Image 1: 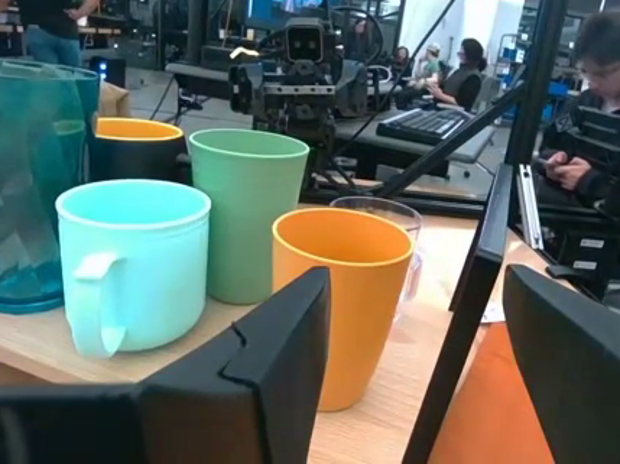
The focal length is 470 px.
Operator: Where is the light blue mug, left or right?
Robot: left
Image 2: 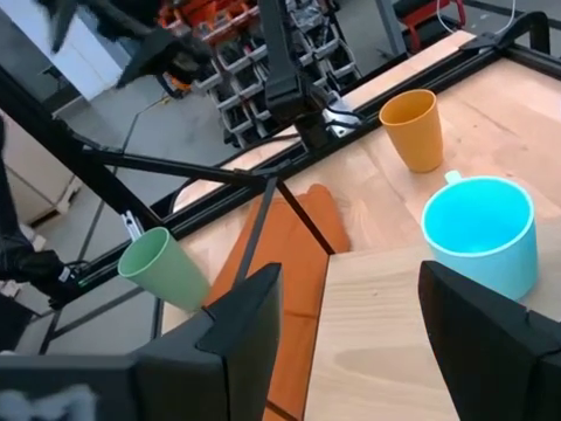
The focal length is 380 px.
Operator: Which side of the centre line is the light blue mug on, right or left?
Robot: right
